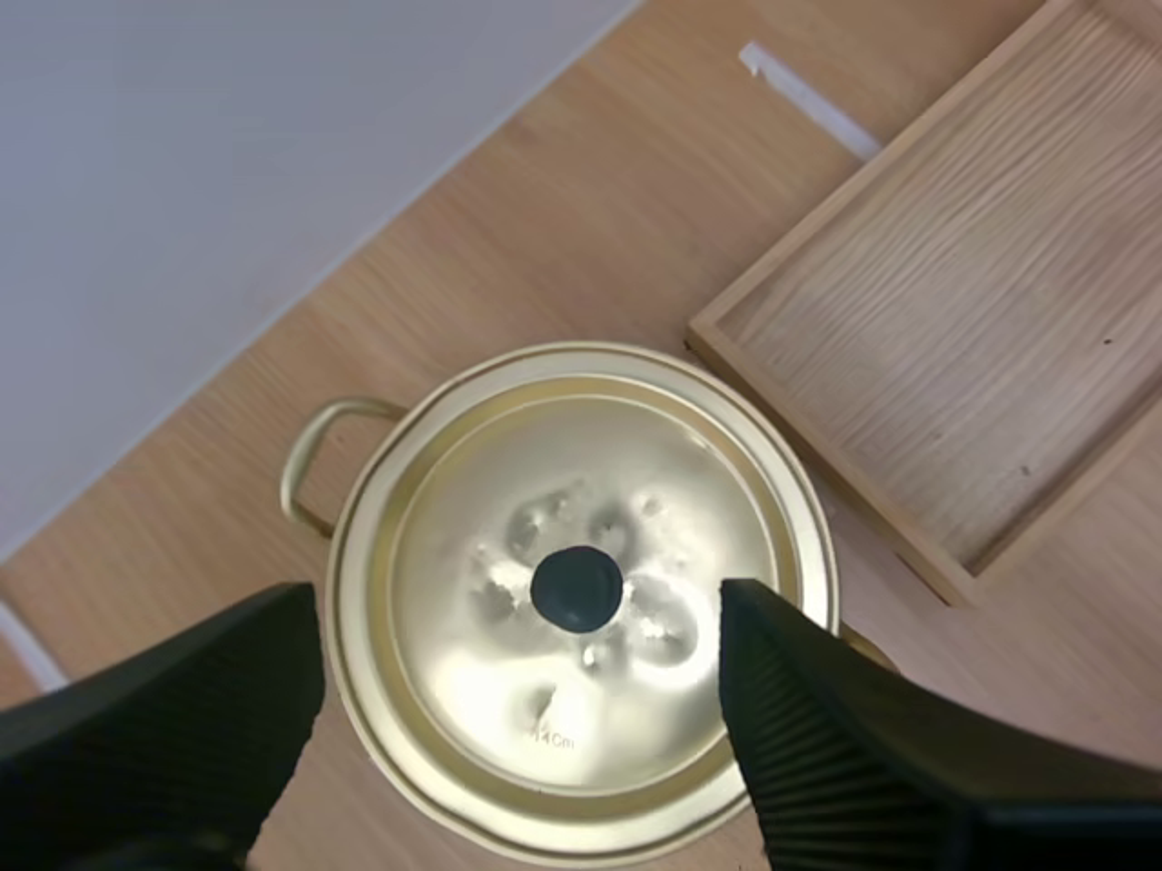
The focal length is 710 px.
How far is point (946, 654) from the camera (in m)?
0.29
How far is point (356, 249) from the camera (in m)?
0.35
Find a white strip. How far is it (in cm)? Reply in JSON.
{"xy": [759, 62], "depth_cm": 35.5}
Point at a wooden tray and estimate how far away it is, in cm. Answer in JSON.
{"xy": [946, 336], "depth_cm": 30.9}
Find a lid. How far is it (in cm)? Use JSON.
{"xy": [541, 534], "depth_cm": 24.0}
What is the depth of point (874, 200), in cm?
32.4
